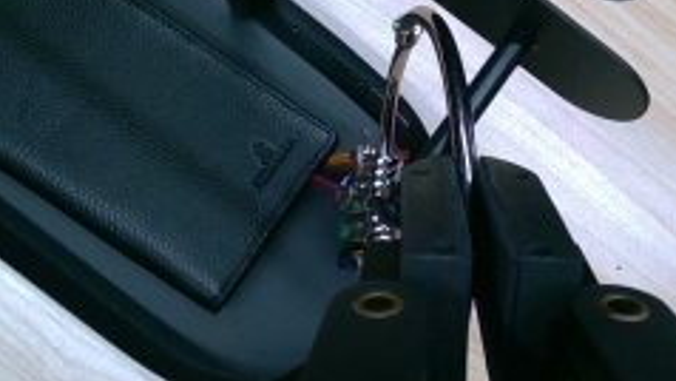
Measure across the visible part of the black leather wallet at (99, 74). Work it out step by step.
Actual span ≈ 8.9 cm
Edge pixels: (25, 183), (146, 7)
Span in pixels = sqrt((146 - 25)^2 + (183 - 7)^2) = 214 px
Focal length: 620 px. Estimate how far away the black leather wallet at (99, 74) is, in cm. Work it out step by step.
Distance from the camera = focal length * actual span / span in pixels = 620 * 8.9 / 214 = 25.8 cm
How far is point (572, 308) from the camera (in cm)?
7.4
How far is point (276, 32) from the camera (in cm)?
28.6
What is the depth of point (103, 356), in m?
0.272
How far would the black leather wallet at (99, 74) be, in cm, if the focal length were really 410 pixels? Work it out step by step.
Distance from the camera = focal length * actual span / span in pixels = 410 * 8.9 / 214 = 17.1 cm
